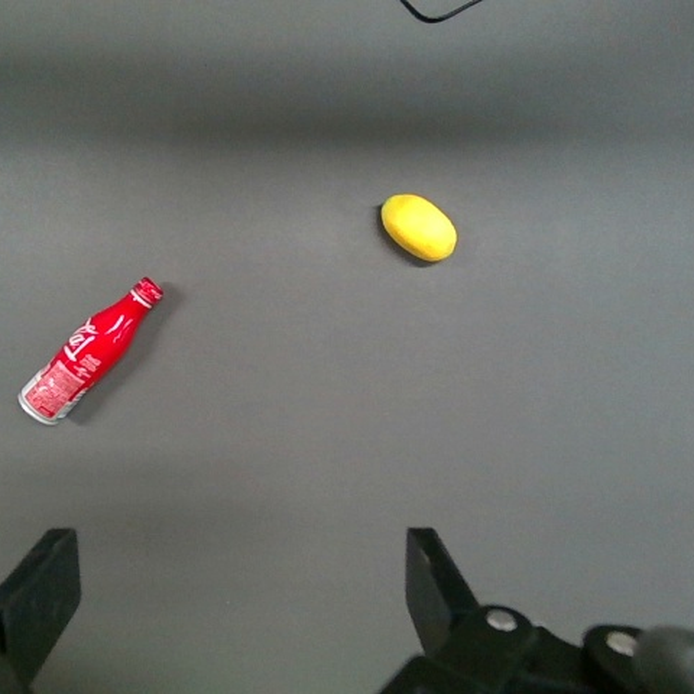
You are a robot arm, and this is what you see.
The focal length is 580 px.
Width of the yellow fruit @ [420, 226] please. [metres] 0.048 metres
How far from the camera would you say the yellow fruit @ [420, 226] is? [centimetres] 53.4 centimetres
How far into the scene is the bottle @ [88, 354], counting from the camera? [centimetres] 54.1 centimetres
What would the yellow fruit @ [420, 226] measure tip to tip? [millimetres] 81 millimetres
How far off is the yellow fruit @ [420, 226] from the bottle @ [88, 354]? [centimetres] 33.3 centimetres
